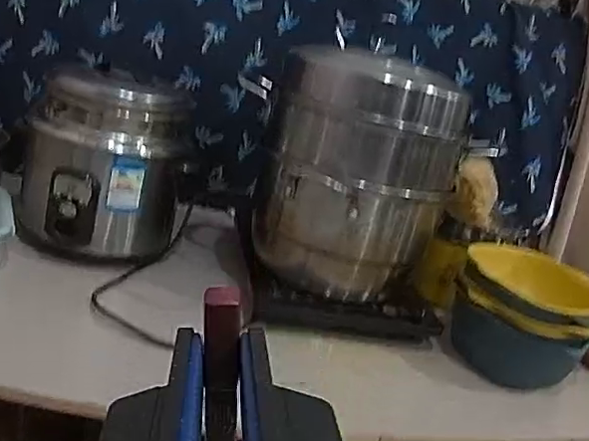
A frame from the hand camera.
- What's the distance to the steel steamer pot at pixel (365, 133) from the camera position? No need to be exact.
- 29 inches.
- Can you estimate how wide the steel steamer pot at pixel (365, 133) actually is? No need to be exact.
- 10 inches.
